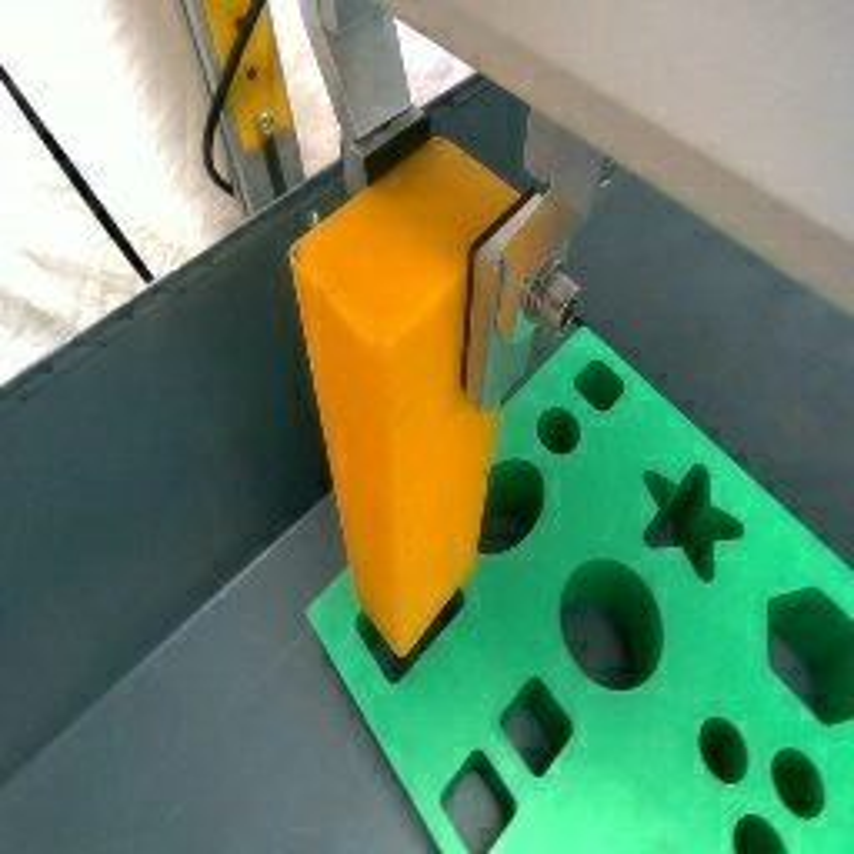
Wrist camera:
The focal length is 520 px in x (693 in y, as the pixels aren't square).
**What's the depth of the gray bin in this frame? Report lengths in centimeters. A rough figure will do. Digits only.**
30

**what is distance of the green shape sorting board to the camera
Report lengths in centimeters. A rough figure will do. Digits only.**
29

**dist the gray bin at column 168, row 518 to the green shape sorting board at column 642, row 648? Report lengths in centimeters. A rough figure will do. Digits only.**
28

